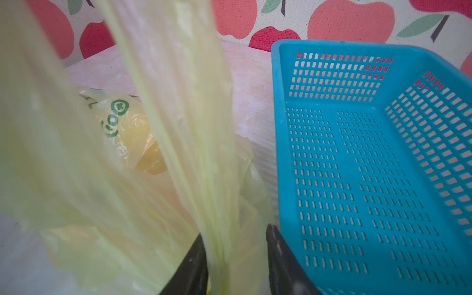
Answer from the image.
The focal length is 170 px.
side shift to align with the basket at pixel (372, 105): Right by 27.5 cm
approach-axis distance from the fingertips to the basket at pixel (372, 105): 27.3 cm
